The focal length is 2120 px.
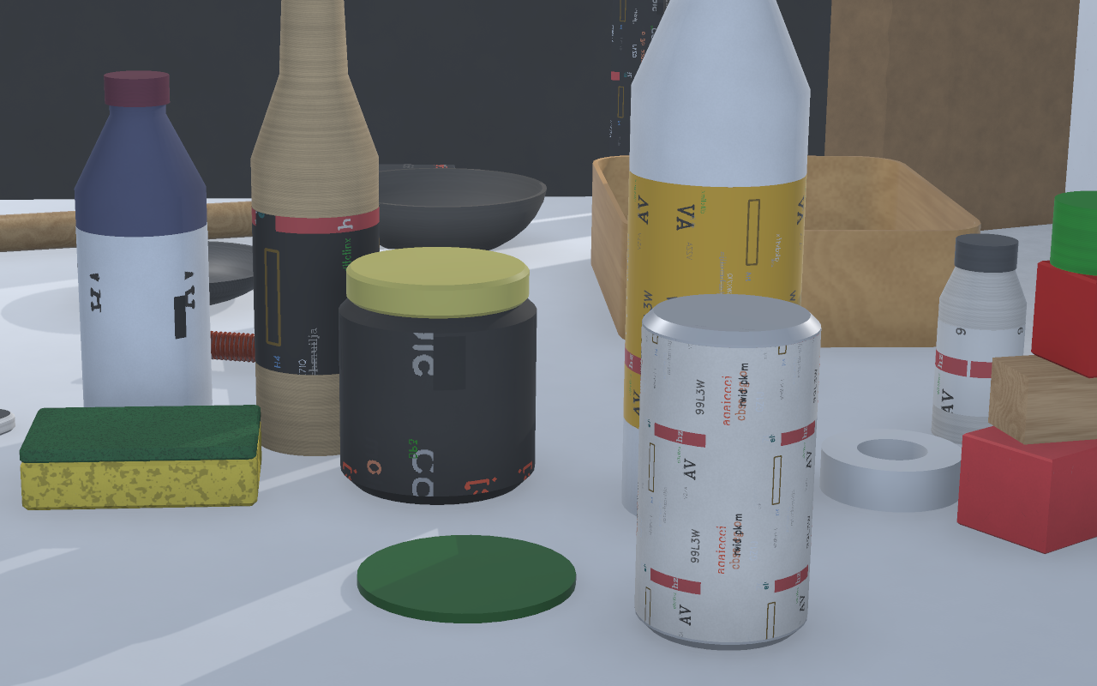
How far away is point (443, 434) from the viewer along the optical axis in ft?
3.033

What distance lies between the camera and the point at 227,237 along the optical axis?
1.473 meters

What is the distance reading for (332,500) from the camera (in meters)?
0.943

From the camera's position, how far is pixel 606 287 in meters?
1.308

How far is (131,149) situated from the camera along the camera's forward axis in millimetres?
978

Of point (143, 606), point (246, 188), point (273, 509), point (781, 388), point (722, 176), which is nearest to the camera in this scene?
point (781, 388)

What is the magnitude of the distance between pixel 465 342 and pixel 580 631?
16.6cm

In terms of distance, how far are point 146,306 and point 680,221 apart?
10.50 inches

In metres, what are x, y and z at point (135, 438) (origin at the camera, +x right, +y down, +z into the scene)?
(-0.182, 0.042, 0.934)

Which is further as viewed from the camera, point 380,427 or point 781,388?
point 380,427

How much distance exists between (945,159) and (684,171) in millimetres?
4931

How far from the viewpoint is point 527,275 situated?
0.944 metres

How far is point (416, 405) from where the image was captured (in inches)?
36.27

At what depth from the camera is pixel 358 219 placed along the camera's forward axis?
0.985 m

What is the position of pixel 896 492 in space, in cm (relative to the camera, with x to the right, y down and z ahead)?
(15.4, 6.6, 93.5)

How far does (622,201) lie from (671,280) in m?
0.550

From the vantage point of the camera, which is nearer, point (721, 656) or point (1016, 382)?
point (721, 656)
